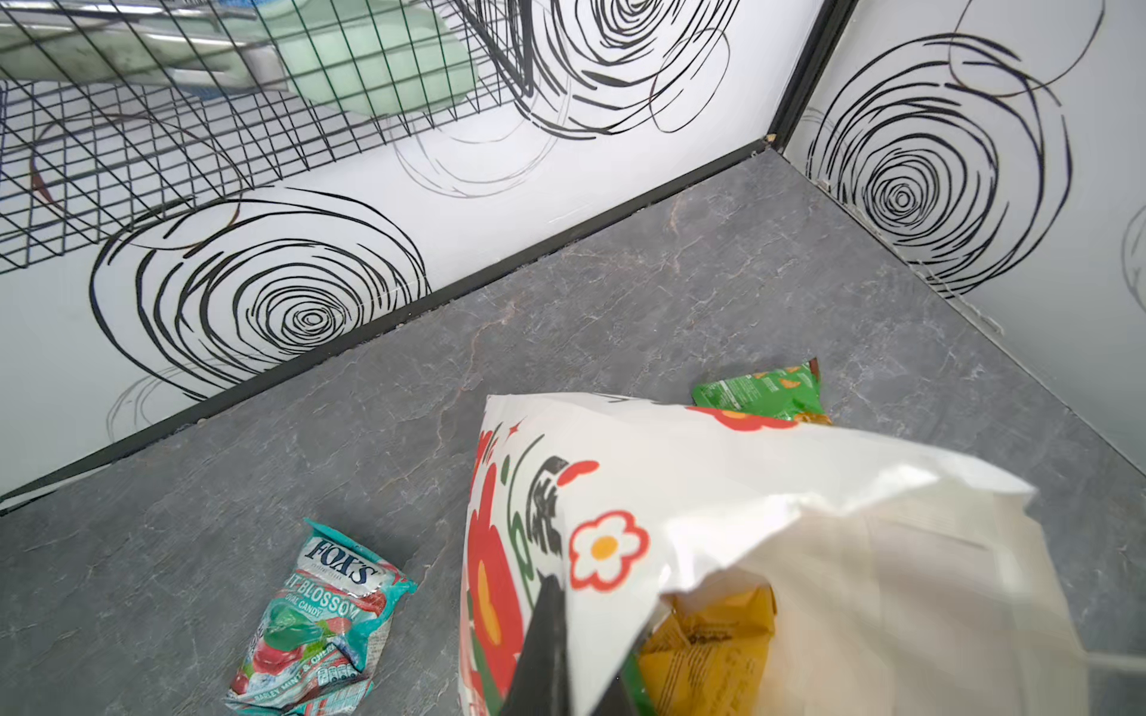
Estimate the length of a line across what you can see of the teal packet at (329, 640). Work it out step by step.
Actual size ≈ 10.0 cm
Endpoints: (264, 611), (376, 662)
Apparent size = sqrt((376 - 264)^2 + (662 - 611)^2) = 123 px
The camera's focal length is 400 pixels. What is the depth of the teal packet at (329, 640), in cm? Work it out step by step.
Depth = focal length * actual size / apparent size = 400 * 10.0 / 123 = 32.5 cm
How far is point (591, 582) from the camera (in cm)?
7.9
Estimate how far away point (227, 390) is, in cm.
49.9
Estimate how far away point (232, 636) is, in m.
0.37
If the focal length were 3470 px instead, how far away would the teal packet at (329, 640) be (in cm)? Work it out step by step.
Depth = focal length * actual size / apparent size = 3470 * 10.0 / 123 = 282.1 cm
